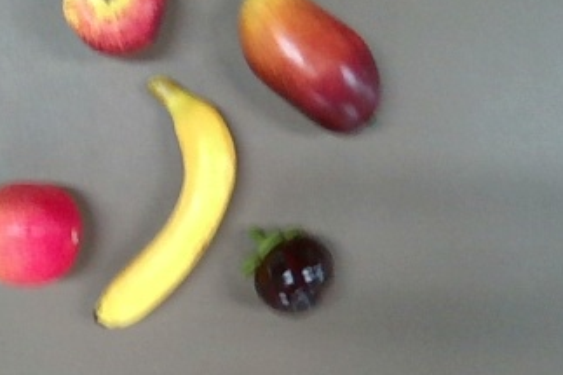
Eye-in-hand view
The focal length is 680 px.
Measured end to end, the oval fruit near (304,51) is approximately 116 millimeters.
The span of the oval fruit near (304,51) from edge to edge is 62 millimeters.
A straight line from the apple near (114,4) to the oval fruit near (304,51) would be 129 millimeters long.
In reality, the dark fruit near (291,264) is 62 millimeters wide.
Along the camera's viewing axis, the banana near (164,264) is 495 millimeters out.
